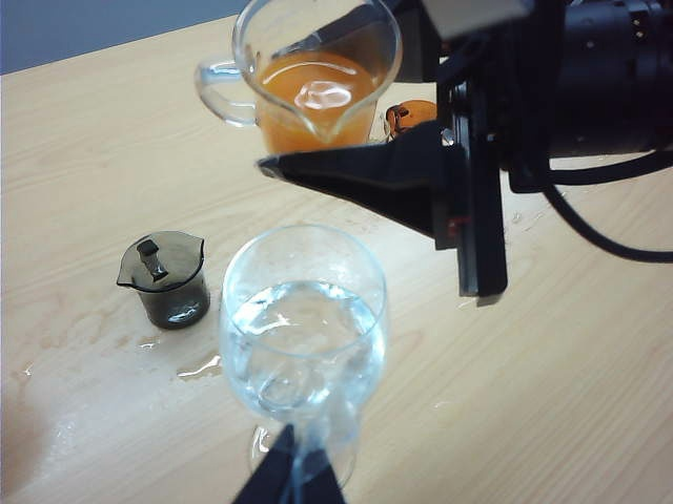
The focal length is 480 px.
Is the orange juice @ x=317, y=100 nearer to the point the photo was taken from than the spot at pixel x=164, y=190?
Yes
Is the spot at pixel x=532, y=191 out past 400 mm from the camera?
No
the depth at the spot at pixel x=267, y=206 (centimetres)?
48.7 cm
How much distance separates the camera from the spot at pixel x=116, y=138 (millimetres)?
536 mm
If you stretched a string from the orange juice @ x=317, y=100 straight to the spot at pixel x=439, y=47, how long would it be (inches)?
2.5 in
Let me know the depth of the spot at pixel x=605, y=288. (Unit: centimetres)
45.1 cm
